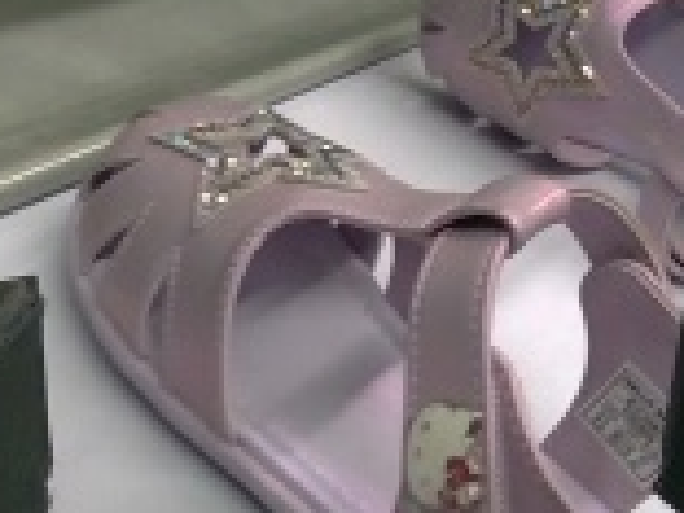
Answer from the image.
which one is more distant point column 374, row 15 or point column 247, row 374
Point column 374, row 15

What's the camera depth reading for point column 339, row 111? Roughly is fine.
About 31 cm

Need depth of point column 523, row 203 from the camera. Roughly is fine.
About 15 cm

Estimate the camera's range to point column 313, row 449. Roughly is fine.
About 19 cm

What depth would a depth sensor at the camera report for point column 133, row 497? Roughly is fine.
About 18 cm

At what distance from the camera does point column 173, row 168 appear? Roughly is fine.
About 20 cm

